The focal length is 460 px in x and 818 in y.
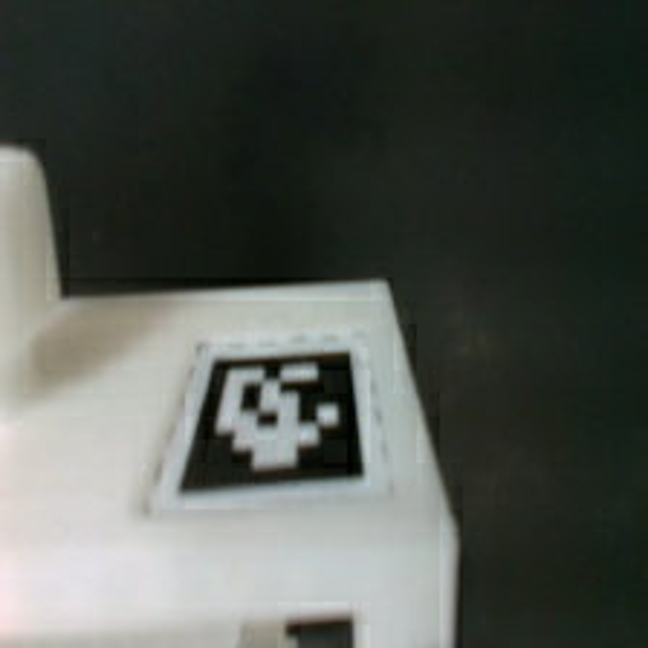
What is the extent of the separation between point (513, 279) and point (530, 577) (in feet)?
0.219

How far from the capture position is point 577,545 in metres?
0.158

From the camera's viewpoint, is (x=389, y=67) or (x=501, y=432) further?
(x=501, y=432)

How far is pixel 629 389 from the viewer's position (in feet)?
0.470

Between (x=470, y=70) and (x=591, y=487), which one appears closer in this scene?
(x=470, y=70)

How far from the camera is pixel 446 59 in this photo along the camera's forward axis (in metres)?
0.115

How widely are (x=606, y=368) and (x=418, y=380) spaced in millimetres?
58

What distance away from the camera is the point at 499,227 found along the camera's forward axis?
12.7cm

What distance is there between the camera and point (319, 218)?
0.407 ft

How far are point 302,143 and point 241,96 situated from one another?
0.65 inches

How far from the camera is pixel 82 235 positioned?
0.122 meters

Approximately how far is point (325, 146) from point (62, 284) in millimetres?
75

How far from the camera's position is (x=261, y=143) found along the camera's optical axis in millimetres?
118

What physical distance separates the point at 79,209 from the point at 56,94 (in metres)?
0.017

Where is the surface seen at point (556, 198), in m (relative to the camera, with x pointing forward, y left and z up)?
(0.126, -0.063, 0.019)

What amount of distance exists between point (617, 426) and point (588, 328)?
2.5 centimetres

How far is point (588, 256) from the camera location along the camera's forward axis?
5.16 inches

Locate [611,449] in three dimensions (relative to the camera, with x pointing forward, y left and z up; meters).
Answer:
(0.149, -0.092, -0.024)

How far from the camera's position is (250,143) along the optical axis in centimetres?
11.8

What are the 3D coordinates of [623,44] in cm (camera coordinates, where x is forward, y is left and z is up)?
(11.7, -7.5, 3.9)
